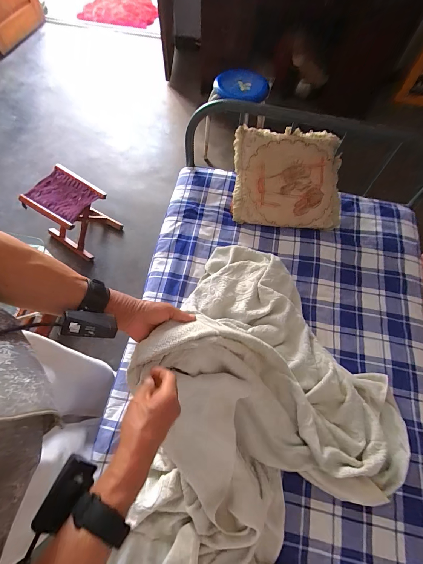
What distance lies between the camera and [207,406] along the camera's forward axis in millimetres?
507

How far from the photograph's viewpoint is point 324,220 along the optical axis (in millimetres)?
972

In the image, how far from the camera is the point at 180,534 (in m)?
0.58

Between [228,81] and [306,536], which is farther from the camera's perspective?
[228,81]

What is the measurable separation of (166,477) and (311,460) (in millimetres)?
346

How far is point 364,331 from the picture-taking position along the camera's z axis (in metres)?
0.83

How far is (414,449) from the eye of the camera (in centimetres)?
70.2

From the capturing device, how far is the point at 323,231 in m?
0.98

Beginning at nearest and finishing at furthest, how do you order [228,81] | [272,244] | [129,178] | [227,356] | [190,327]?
[190,327] → [227,356] → [272,244] → [228,81] → [129,178]

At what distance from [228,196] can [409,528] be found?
1.05 m

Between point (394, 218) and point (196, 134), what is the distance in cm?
125.9

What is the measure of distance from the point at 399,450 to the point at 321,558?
1.003 feet

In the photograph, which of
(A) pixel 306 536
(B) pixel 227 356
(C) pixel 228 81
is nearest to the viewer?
(B) pixel 227 356

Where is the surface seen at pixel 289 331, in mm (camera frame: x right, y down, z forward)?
(224, 144, 777)

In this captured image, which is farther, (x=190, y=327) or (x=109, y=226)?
(x=109, y=226)

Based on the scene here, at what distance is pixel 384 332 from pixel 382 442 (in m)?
0.32

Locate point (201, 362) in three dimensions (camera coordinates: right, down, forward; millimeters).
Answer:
(-18, 143, 480)

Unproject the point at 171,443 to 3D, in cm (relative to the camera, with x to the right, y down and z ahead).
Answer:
(-8.1, 32.9, 55.2)

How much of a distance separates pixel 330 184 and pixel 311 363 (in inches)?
24.81

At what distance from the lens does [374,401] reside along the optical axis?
726mm

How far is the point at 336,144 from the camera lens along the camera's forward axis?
959 millimetres

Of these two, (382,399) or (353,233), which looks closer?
(382,399)

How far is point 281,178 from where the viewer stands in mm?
939
